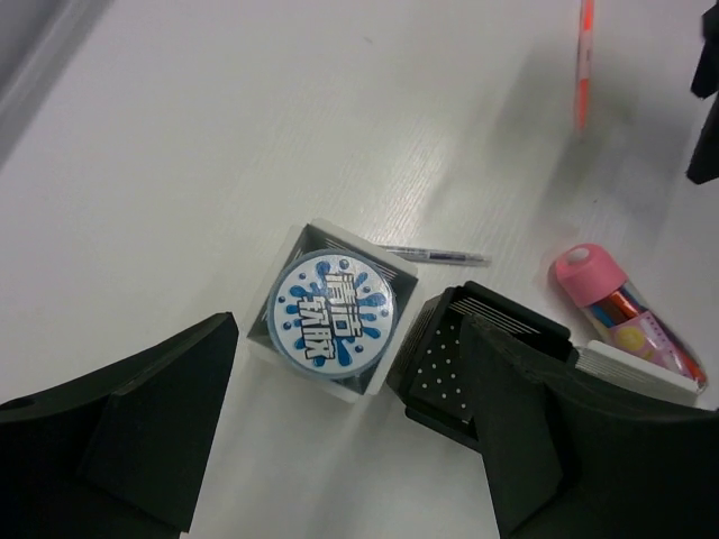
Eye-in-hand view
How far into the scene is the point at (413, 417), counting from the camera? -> Around 0.244 m.
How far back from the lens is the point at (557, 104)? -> Around 0.390 m.
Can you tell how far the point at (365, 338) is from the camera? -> Around 0.214 m.
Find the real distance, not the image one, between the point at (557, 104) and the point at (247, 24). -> Around 0.286 m.
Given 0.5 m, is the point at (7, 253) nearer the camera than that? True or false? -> True.
